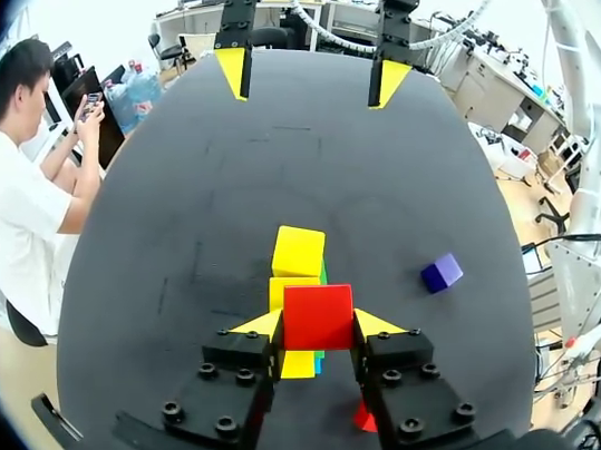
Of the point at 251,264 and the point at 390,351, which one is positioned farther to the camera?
the point at 251,264

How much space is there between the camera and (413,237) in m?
0.257

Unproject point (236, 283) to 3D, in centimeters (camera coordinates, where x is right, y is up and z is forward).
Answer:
(-6.4, -5.8, 22.4)

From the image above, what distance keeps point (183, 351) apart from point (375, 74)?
0.283m

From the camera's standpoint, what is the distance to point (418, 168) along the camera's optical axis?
12.35 inches

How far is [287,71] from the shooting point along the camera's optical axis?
43.8cm

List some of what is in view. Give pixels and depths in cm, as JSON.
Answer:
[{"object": "red cube", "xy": [318, 311], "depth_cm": 10.1}]

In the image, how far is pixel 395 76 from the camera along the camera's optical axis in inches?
4.77

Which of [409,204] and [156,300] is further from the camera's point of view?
[409,204]

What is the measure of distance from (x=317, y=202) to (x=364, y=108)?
0.765 feet

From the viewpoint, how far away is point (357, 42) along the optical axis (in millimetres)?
1950

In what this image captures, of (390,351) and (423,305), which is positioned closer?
(390,351)

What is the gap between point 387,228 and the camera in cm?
26.2

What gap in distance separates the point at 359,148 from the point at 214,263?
0.820ft

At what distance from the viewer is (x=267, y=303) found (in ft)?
0.709

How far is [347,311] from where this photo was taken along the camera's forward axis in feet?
0.327

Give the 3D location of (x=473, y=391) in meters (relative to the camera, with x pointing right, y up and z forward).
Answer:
(0.194, -0.196, 0.163)

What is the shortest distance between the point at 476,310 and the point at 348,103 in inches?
15.48
